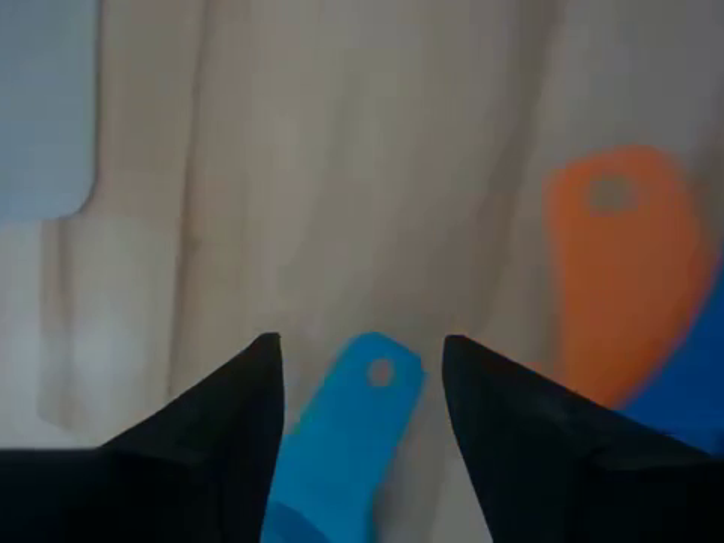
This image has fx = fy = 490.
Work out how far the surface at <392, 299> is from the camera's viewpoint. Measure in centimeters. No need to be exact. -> 19
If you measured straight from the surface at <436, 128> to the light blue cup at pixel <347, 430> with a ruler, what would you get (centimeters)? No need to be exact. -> 11
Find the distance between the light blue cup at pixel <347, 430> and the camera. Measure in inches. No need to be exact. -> 6
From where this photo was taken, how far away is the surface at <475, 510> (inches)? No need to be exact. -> 7
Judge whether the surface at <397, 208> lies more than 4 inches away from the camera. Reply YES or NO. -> YES
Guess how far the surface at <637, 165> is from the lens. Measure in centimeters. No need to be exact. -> 15
